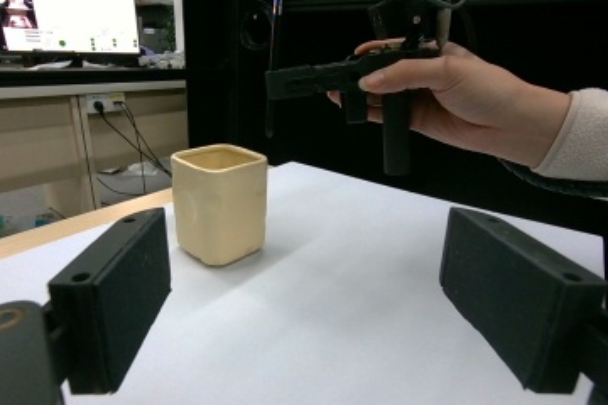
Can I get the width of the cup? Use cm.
10 centimeters.
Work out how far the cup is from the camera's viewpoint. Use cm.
35 centimeters.
